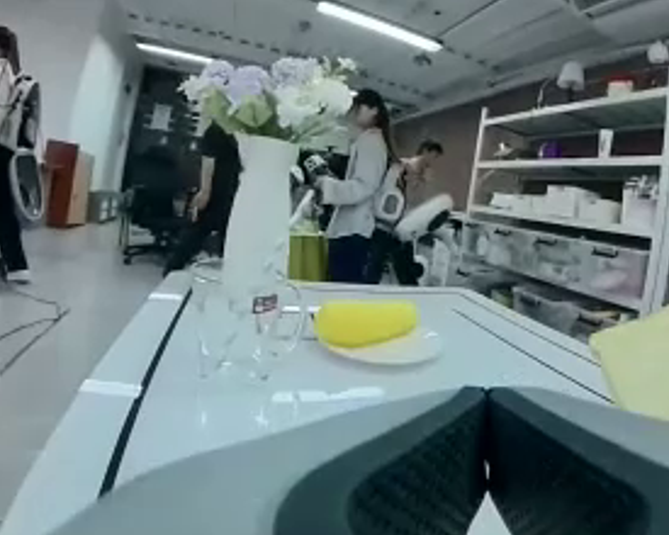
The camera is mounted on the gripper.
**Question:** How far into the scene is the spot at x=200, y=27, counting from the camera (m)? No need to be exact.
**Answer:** 4.67 m

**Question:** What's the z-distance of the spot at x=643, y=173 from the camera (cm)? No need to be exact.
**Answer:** 172 cm

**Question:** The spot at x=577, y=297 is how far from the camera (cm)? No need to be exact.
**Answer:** 209 cm

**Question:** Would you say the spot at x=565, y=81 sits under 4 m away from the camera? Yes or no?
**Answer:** Yes

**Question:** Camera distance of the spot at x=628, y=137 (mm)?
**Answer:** 2120 mm

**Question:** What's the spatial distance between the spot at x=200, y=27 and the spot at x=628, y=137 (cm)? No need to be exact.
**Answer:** 545 cm

